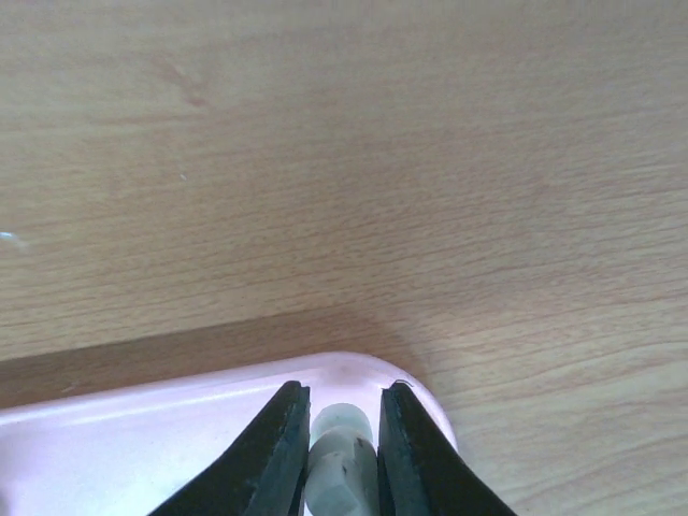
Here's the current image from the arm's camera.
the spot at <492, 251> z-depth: 5.2 in
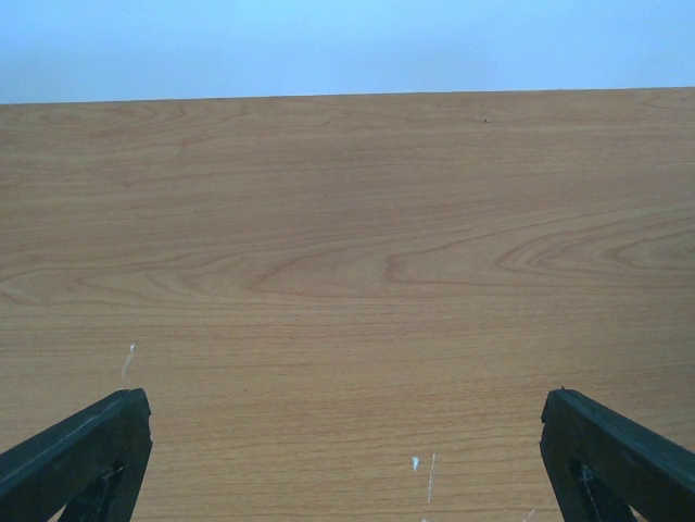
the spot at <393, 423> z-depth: 11.3 in
